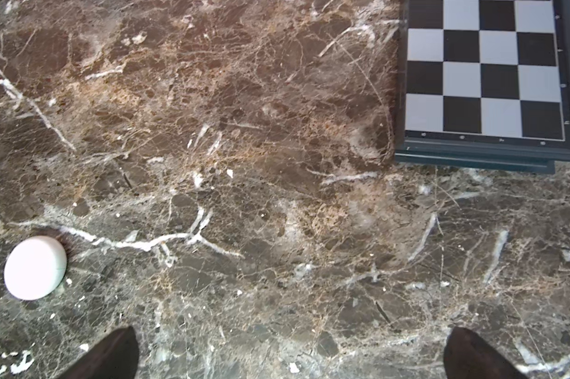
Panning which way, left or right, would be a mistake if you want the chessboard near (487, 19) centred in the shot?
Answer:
left
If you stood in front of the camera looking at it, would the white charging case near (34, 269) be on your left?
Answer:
no
